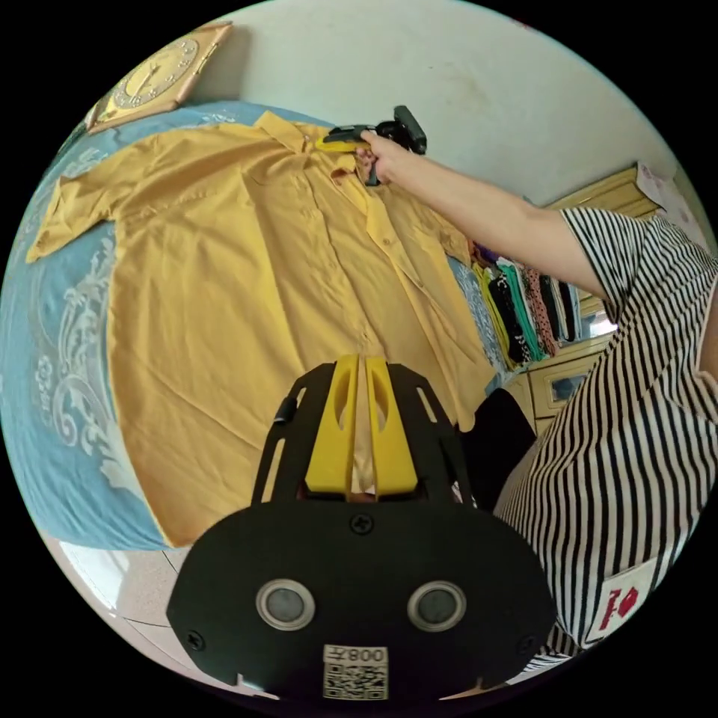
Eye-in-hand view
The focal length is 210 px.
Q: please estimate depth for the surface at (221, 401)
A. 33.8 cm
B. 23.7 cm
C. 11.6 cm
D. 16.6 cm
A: D.
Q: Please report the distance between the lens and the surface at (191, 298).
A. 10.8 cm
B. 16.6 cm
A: B.
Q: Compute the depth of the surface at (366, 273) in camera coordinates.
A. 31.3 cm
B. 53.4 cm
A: A.
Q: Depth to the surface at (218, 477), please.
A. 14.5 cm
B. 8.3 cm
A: A.
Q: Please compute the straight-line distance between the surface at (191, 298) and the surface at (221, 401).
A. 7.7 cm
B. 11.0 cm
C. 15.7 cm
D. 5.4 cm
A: B.
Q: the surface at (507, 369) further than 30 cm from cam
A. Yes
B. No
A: A.
